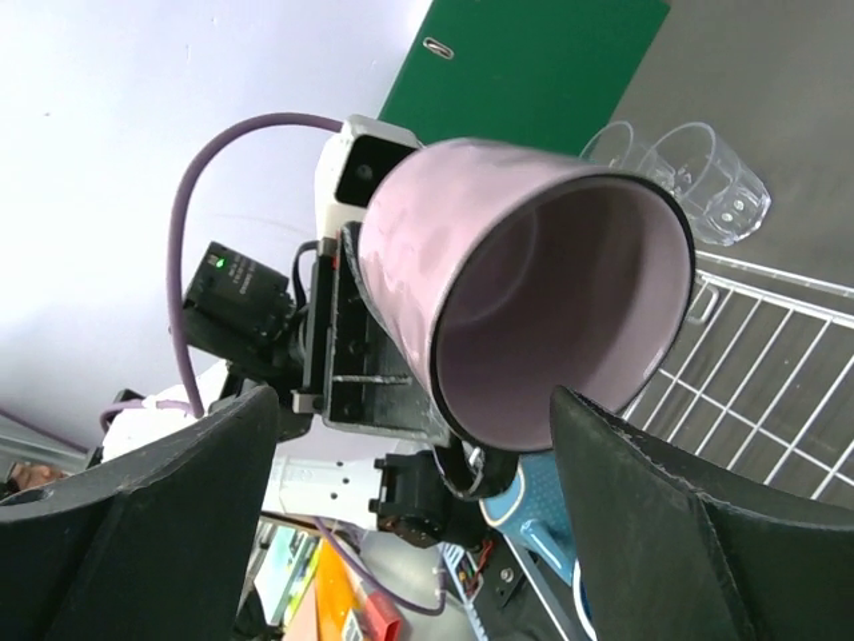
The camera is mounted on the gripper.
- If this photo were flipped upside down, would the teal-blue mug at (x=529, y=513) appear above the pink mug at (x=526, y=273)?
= yes
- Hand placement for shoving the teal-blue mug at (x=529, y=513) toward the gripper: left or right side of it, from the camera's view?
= right
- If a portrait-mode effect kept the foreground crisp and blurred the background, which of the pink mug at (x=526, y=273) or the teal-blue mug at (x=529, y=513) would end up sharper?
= the pink mug
